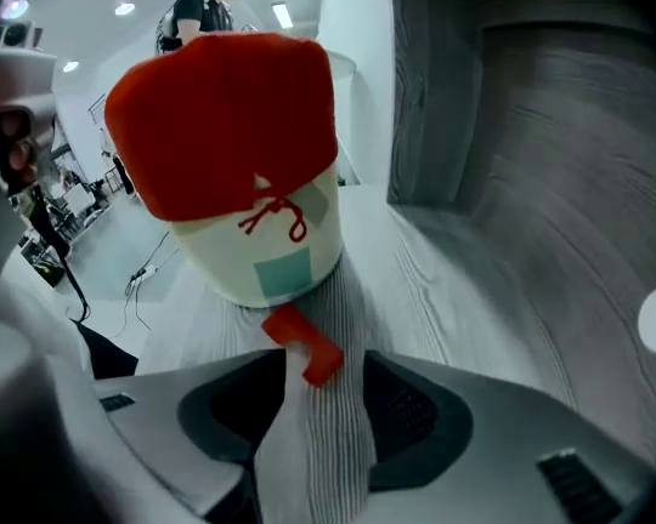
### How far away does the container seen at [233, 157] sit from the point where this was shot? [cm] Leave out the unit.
7.7

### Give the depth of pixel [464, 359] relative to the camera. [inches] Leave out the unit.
4.9

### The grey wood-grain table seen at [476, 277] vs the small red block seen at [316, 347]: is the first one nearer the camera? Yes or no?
No

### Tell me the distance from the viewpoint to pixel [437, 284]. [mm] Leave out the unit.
178

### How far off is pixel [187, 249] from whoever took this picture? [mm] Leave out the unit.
121

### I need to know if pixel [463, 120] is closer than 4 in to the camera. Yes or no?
No

